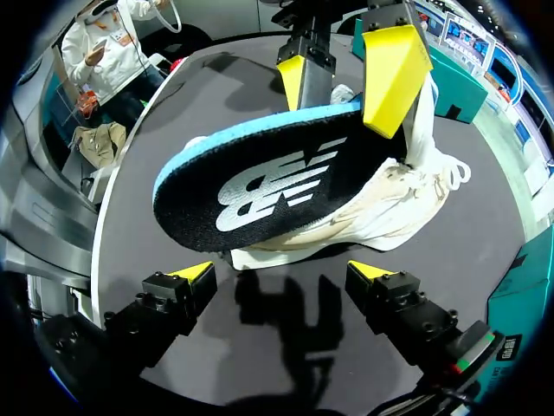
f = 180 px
Operator: What's the spatial distance between the surface at (351, 324) and the surface at (196, 113), in inches?
Robot: 15.8
Operator: Not the pixel distance, the real one: how far is the surface at (227, 317) from the surface at (282, 253), in inches?
Robot: 3.5
Operator: How far away does the surface at (351, 324) sit from the point where this was shot, in inches?
Robot: 5.5
Operator: Between the surface at (227, 317) and the surface at (196, 133), which is nearer the lens?
Robot: surface at (227, 317)
Operator: Compared with the surface at (282, 253), is the surface at (265, 114) farther from the camera?
Robot: Yep
Operator: Please tell me the depth of the surface at (362, 73) as seen from the camera. (Unit: inches)
Robot: 14.1
Operator: Need depth of the surface at (196, 113) from the camera. (Unit: inches)
Robot: 11.8
